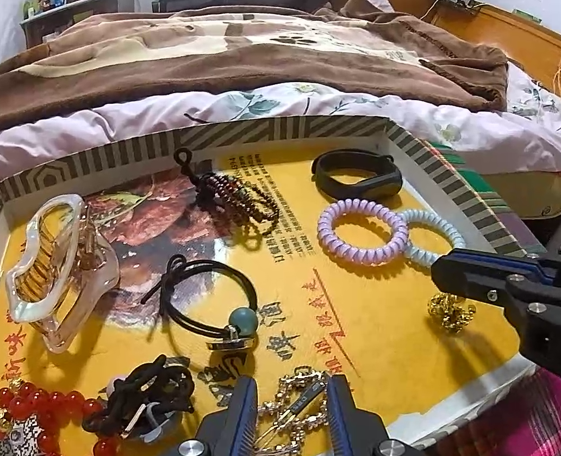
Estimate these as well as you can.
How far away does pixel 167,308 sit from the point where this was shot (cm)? 15.0
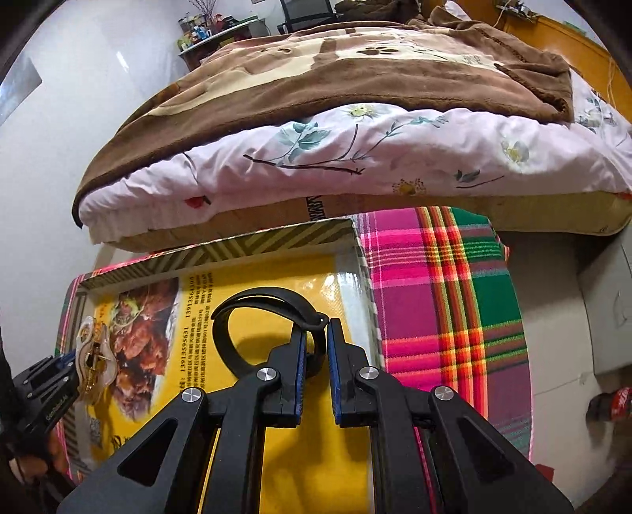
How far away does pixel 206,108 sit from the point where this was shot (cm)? 50.1
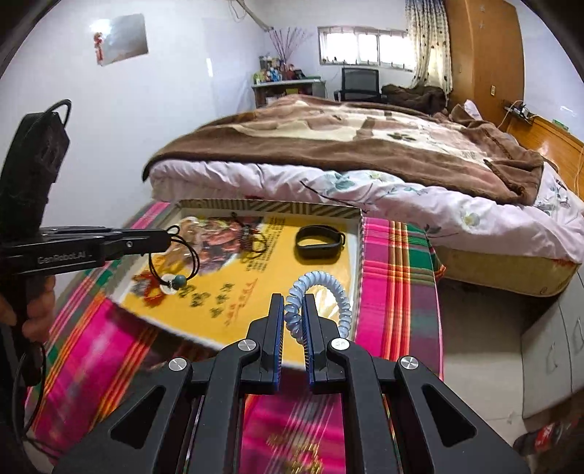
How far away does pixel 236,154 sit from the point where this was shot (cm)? 70.5
